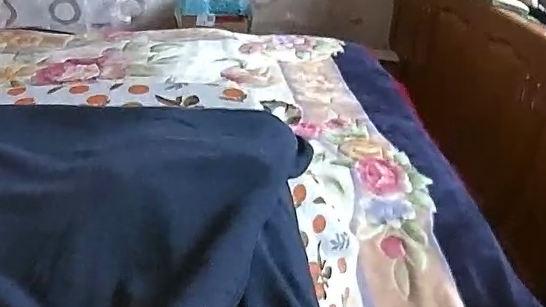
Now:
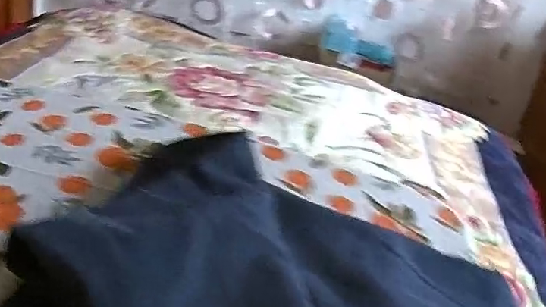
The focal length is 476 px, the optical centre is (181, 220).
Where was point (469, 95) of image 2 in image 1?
[330, 22]
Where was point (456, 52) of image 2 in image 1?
out of view
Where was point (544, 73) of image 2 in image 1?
out of view
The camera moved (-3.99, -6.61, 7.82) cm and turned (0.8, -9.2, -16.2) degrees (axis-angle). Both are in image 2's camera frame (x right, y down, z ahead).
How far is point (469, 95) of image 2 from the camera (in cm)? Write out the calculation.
Same point in image 1: (330, 22)
Lens distortion: too large to triangulate
Depth ~ 178.5 cm
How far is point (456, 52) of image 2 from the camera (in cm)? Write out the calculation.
Same point in image 1: out of view, so can't triangulate
Depth ~ 171.3 cm
